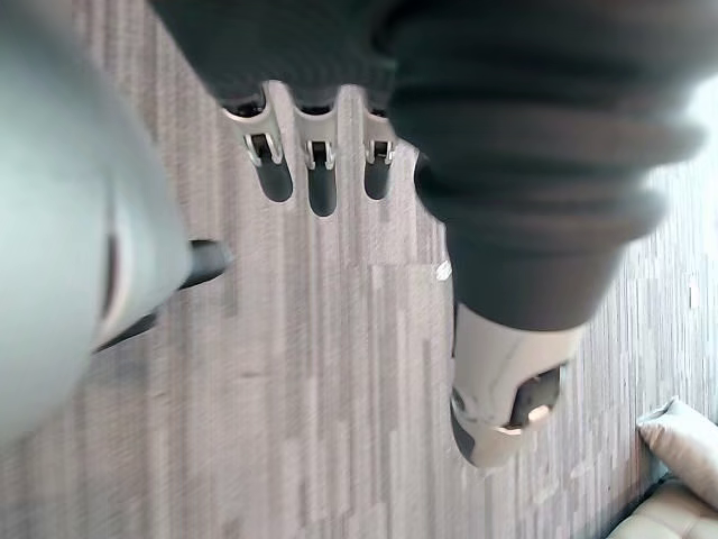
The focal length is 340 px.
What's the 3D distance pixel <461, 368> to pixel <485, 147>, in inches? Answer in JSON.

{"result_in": 1.9}

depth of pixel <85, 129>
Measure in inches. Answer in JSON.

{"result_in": 6.3}

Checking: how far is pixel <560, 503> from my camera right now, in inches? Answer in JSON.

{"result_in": 41.1}

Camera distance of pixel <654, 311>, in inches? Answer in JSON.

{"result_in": 59.6}

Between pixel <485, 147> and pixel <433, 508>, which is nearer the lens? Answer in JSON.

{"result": "pixel <485, 147>"}

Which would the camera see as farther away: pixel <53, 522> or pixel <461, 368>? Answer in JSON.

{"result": "pixel <53, 522>"}

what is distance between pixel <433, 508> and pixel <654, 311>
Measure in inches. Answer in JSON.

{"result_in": 55.8}

